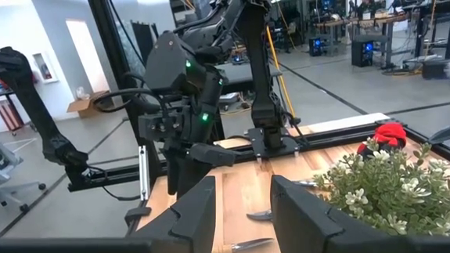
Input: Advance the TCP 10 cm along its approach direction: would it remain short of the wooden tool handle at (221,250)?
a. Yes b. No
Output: a.
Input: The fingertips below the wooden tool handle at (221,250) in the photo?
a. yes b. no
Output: b.
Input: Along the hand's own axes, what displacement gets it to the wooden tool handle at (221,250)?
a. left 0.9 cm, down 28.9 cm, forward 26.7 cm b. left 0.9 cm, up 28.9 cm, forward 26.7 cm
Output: a.
